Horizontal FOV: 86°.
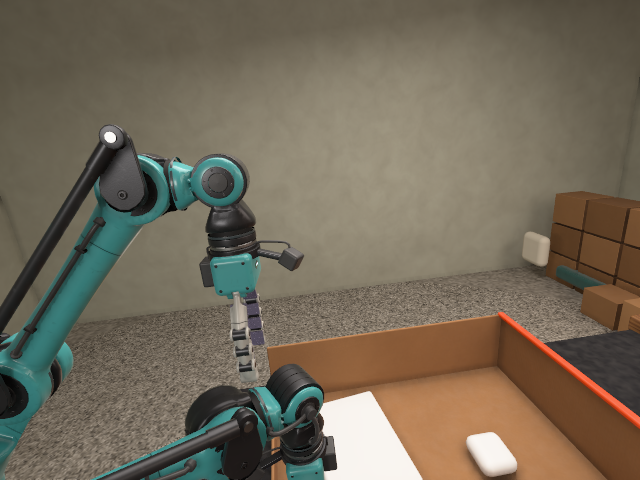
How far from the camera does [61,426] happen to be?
2.605 metres

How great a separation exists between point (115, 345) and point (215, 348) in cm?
113.1

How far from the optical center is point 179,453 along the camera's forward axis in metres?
0.324

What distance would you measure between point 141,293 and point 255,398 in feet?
13.990

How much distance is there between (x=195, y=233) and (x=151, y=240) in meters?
0.503

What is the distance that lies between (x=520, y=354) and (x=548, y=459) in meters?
0.409

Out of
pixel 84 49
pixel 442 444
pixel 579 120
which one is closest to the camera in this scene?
pixel 442 444

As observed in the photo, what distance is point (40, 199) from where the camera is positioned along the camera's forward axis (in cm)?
370.3

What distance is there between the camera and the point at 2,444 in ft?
1.678

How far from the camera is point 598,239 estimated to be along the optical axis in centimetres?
360.0

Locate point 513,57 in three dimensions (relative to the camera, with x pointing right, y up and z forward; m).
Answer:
(2.202, 2.077, 3.910)

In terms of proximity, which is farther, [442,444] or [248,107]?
[248,107]

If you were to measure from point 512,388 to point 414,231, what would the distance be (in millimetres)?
2931

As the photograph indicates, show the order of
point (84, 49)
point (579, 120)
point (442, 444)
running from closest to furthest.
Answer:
point (442, 444) < point (84, 49) < point (579, 120)

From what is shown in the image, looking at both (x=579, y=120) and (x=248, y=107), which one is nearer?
(x=248, y=107)

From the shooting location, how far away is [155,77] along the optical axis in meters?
3.513

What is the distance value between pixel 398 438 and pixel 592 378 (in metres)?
1.011

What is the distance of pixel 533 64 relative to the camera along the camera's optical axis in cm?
396.1

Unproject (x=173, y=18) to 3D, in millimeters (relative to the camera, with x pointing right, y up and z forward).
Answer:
(-1445, 2184, 3387)

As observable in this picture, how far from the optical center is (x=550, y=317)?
3.489 m

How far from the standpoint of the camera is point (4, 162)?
355.9cm

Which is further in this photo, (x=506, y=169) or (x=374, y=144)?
(x=506, y=169)

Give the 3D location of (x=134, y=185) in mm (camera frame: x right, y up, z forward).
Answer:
(-204, 60, 378)
